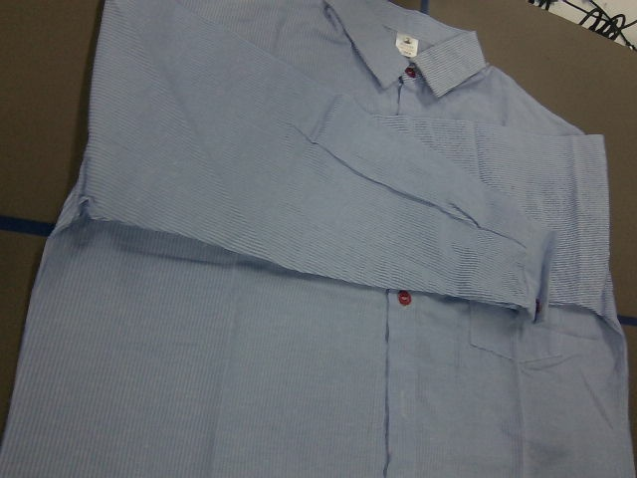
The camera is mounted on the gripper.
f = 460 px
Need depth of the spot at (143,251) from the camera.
13.2 inches

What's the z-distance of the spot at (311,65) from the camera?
17.2 inches

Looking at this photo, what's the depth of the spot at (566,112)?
22.4 inches

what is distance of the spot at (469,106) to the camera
19.7 inches

